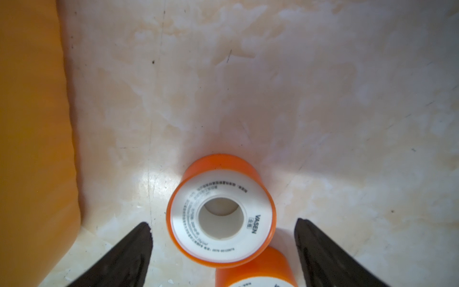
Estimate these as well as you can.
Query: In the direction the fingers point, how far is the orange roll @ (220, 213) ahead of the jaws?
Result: 0.032 meters
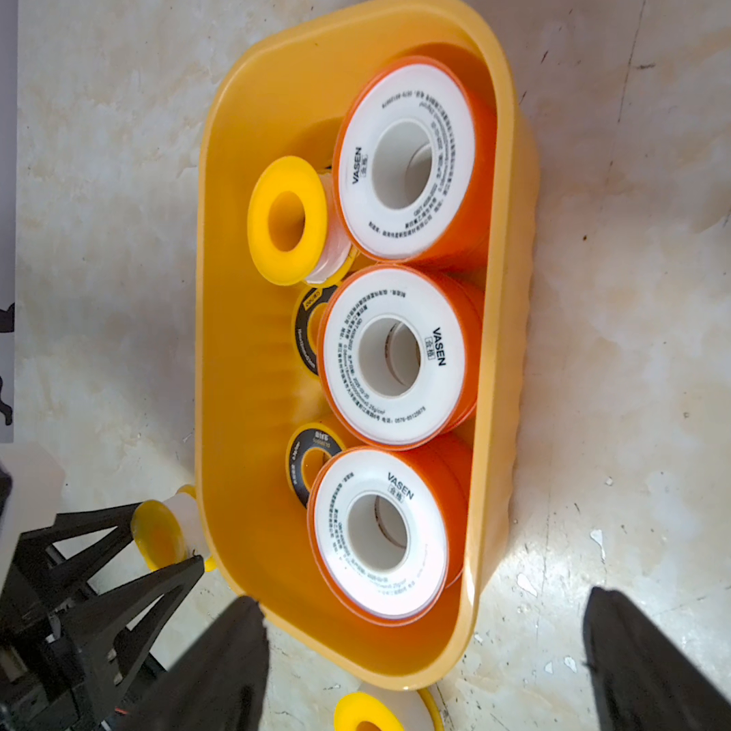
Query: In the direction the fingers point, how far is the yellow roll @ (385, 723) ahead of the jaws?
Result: 0.072 meters
